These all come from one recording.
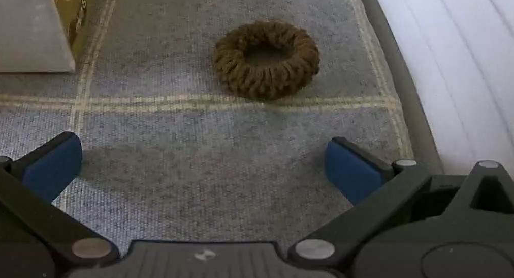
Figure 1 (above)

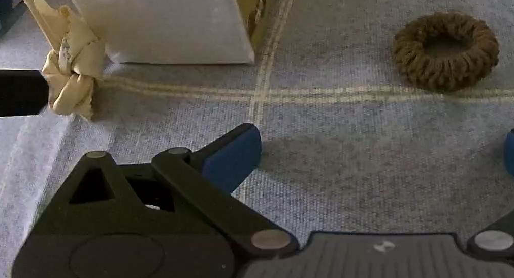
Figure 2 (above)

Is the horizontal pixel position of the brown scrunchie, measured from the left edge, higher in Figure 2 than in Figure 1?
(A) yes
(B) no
(A)
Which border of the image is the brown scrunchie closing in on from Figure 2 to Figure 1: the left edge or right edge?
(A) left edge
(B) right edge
(A)
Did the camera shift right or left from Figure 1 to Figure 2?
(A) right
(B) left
(B)
